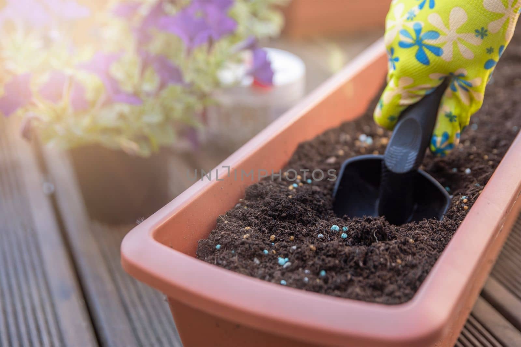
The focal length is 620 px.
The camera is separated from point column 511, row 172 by 449 mm.
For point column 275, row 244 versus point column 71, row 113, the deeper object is point column 71, row 113.
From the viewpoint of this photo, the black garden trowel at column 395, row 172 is 481 mm away.
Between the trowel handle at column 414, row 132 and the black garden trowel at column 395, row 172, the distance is 34 mm.
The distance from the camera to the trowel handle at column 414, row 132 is 476 mm.
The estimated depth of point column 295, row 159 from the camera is 544 mm.
